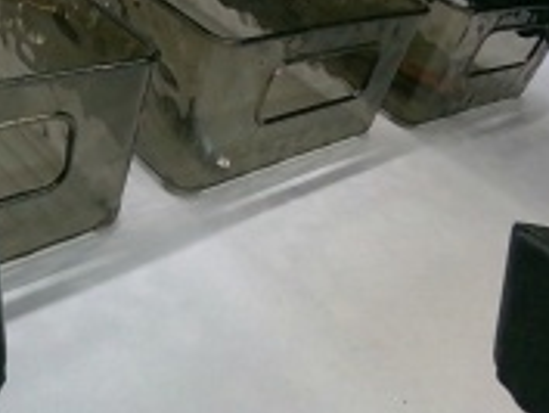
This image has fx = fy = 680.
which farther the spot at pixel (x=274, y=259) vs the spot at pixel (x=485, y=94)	The spot at pixel (x=485, y=94).
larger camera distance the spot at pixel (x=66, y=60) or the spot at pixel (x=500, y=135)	The spot at pixel (x=500, y=135).
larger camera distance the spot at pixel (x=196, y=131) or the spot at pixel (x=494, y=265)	The spot at pixel (x=494, y=265).
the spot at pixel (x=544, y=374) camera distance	3.7 in.
